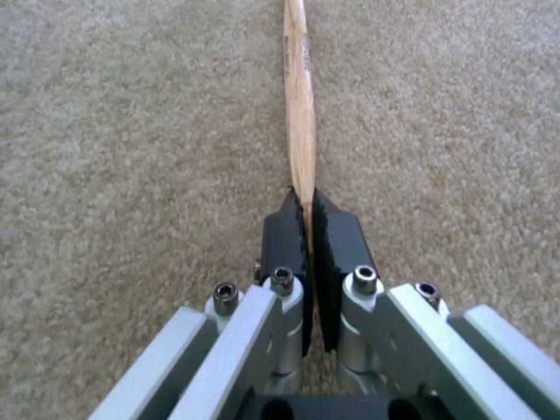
Which object, the spot at (382, 248) or the spot at (464, 191), has more distance to the camera?

the spot at (464, 191)

How far from the camera would you say the spot at (478, 51) is? (in cm)

21.9 centimeters

What's the depth to the spot at (242, 31)? (in cm)

21.0 centimeters

please estimate depth for the spot at (406, 102)
(in cm)

18.2 centimeters

Depth-wise, which is further back, the spot at (359, 321) or the spot at (535, 322)?

the spot at (535, 322)

What's the distance between the spot at (478, 51) and the spot at (242, 31)? (in cm)

18.1 centimeters

